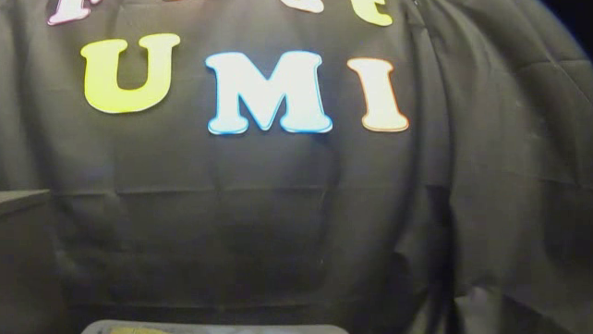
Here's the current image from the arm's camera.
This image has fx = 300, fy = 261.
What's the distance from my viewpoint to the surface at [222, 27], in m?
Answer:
about 0.886 meters
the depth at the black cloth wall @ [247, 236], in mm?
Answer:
about 826 millimeters
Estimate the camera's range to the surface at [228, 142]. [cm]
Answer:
about 84.1 centimeters
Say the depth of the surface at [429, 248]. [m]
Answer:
about 0.941 meters
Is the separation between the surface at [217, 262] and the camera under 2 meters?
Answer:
yes
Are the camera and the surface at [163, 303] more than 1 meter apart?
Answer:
no
